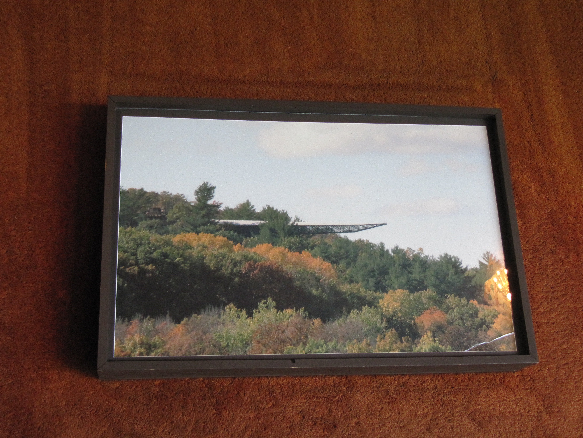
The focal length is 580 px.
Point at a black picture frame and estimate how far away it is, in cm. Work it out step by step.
Location: (311, 362)
Opposite edges: (104, 232), (520, 257)
Size in pixels = √((520 - 104)² + (257 - 232)²) = 417 px
True size ≈ 91.1 cm
Distance = focal length × true size / size in pixels = 580 × 91.1 / 417 = 126.7 cm
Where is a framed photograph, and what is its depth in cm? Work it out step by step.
Location: (307, 240)
Opposite edges: (104, 233), (520, 254)
Size in pixels = √((520 - 104)² + (254 - 233)²) = 417 px
True size ≈ 92.9 cm
Distance = focal length × true size / size in pixels = 580 × 92.9 / 417 = 129.2 cm
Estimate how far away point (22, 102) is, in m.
1.324
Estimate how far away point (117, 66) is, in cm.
136.6
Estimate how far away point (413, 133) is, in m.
1.366
